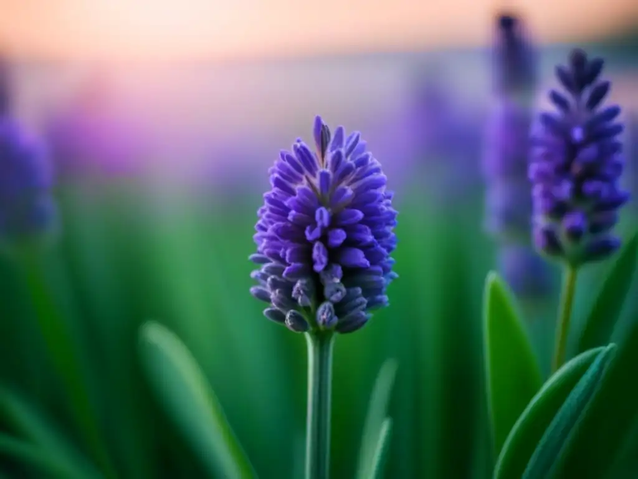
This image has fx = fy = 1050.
distance from the green leaf seen at [506, 360] to the green stem seen at [564, 317] is roughly 0.015 meters
Measured across, the green stem seen at [564, 317] comes to 0.002 meters.
For the green leaf seen at [506, 360], the width is 0.009 meters.
The camera is separated from the green stem seen at [564, 317] by 0.189 meters.
